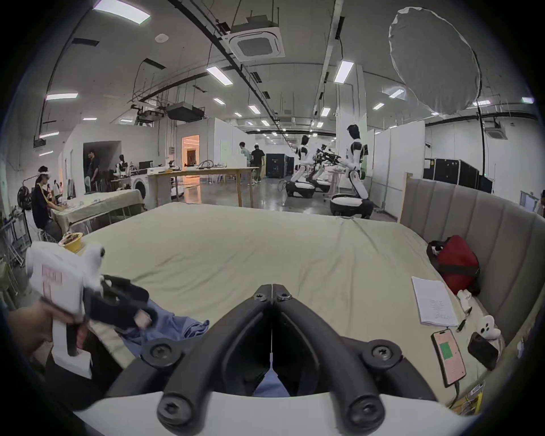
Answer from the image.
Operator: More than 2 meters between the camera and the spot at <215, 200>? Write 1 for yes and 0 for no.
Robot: 1
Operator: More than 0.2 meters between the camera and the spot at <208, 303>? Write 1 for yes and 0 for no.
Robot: 1
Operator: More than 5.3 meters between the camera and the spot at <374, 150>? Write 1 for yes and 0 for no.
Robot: 0
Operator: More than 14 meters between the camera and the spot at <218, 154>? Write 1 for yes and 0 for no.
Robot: 0
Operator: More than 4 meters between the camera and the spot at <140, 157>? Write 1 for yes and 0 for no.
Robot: 1
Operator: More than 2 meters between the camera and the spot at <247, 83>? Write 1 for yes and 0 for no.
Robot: 1
